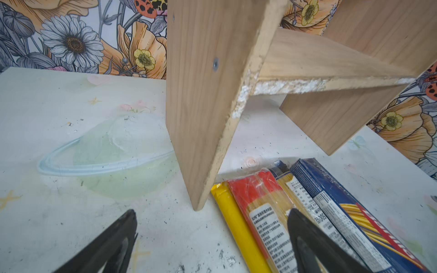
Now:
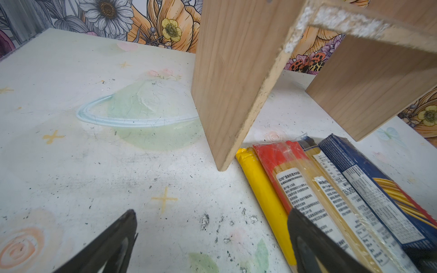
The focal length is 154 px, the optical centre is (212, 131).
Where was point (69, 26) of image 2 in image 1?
[33, 63]
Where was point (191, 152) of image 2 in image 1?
[166, 194]
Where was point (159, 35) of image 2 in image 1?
[132, 65]
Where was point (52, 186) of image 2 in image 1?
[2, 263]
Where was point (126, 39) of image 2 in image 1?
[98, 71]
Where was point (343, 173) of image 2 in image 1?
[314, 199]
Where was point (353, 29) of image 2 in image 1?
[294, 89]
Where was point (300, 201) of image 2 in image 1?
[273, 241]
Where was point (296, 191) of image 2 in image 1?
[268, 230]
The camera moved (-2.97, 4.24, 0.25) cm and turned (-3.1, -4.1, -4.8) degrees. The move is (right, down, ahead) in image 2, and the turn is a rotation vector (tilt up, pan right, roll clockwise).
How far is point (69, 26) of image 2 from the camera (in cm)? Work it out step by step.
In image 1: (33, 63)
Lens distortion: small, but non-square pixels can throw off triangulation
Depth by eye ≈ 43.0 cm
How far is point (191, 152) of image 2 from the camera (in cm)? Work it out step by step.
In image 1: (166, 194)
Lens distortion: small, but non-square pixels can throw off triangulation
Depth by eye ≈ 25.9 cm
